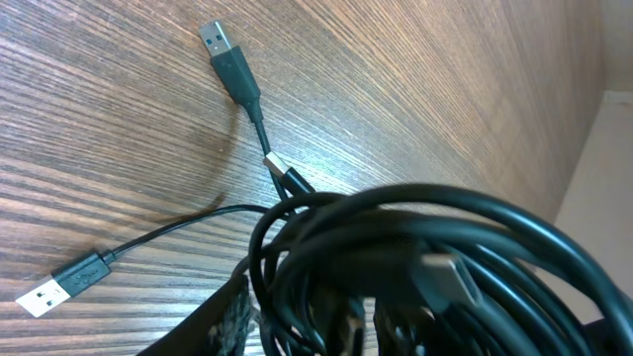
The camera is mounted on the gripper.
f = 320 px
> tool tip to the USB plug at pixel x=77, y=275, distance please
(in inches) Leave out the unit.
4.3
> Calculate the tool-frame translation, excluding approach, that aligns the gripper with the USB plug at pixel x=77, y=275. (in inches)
4.0 to the left, then 1.0 down
